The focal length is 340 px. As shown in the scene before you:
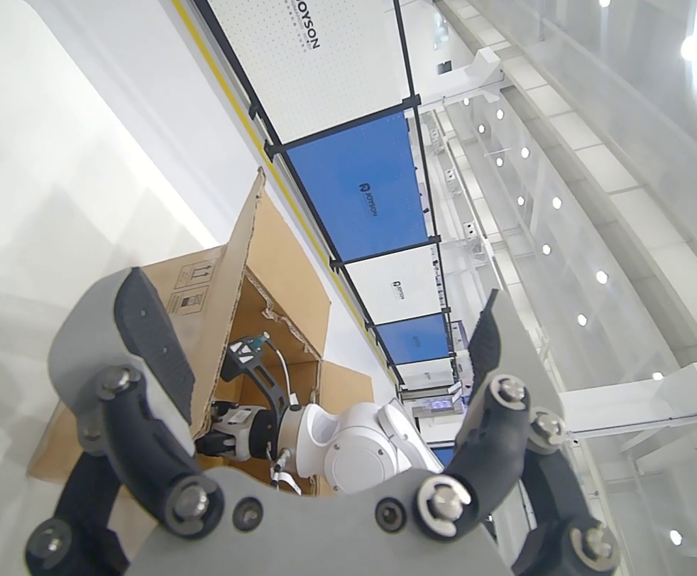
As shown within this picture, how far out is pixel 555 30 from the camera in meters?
5.34

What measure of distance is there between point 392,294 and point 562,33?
5.11 meters

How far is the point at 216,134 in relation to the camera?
1.88 metres

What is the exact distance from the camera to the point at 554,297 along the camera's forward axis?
20.932ft

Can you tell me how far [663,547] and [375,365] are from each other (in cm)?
508.2

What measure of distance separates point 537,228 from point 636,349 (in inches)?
103.44

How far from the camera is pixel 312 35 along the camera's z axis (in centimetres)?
195.6

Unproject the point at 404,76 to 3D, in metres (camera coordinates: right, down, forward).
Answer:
(0.376, -1.409, 2.213)

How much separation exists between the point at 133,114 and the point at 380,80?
5.228ft

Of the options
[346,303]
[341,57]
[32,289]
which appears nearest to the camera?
[32,289]

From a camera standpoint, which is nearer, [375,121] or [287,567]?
[287,567]

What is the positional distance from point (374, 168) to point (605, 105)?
4.54 metres

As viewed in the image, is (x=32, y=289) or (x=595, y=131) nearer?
(x=32, y=289)

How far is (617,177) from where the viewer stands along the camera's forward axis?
4995 mm

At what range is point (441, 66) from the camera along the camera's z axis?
22.119 feet

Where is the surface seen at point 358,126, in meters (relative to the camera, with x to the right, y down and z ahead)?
(0.078, -1.191, 2.463)

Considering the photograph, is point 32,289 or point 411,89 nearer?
point 32,289

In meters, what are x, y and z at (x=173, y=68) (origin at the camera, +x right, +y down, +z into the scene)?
(-0.884, -1.114, 1.571)

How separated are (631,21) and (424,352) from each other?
514.0cm

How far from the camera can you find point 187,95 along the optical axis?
1646 millimetres

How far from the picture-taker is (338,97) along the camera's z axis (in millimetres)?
2281

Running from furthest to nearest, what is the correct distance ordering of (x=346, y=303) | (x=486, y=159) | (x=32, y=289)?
(x=486, y=159) → (x=346, y=303) → (x=32, y=289)

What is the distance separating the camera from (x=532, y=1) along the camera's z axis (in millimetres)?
5566
